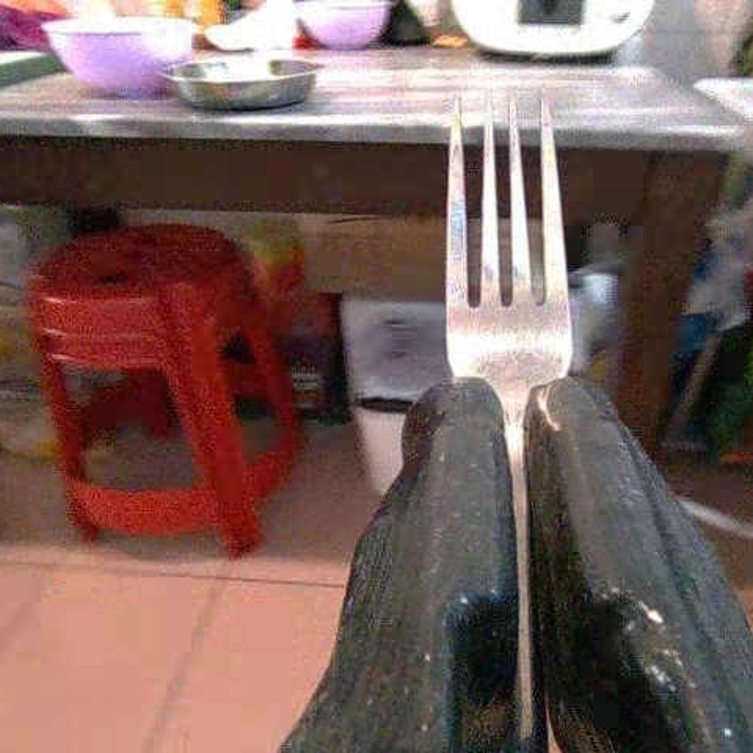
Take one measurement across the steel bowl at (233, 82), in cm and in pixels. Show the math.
Physical span ≈ 13.1 cm
Edges: (173, 82), (314, 82)
Span in pixels = 314 - 173 = 141 px
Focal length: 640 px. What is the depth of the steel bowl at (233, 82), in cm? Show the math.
Distance = focal length * physical span / span in pixels = 640 * 13.1 / 141 = 59.5 cm
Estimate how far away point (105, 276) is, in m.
0.902
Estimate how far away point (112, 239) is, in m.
1.005
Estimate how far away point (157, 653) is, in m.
0.919
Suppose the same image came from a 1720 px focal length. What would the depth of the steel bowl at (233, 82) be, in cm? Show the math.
Distance = focal length * physical span / span in pixels = 1720 * 13.1 / 141 = 159.8 cm
